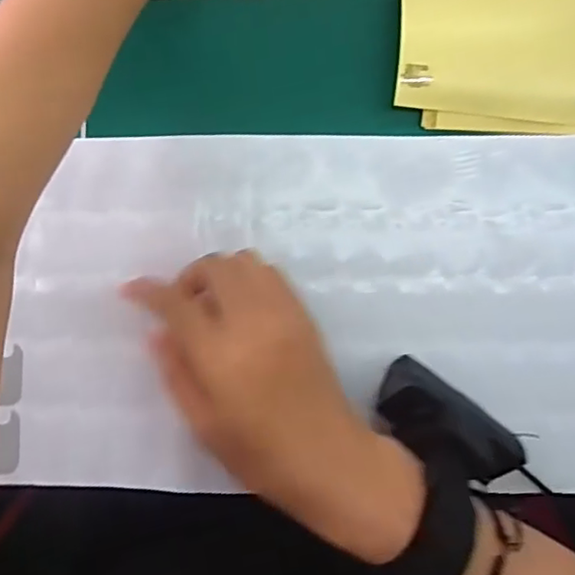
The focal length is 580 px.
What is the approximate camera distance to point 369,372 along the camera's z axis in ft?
1.141

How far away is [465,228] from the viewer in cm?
35.6

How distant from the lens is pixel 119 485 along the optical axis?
34.1cm

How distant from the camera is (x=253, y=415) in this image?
0.283m

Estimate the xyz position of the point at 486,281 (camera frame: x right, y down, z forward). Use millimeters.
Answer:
(111, -8, 360)

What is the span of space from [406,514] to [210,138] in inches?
8.27

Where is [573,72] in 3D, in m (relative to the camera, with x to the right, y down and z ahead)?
(0.178, -0.139, 0.377)

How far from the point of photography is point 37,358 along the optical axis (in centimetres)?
33.7

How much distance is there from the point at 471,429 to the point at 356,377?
60 mm

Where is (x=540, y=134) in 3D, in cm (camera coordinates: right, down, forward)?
(14.8, -9.4, 35.8)

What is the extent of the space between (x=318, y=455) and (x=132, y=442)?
0.115m

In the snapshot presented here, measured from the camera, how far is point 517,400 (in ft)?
1.202

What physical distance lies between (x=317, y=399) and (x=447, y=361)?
0.104 metres

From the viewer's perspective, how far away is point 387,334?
0.353 metres

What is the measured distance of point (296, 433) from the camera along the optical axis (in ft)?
0.938

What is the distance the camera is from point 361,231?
349 millimetres

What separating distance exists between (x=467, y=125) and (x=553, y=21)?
0.093 m

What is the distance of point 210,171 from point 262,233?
0.155 ft
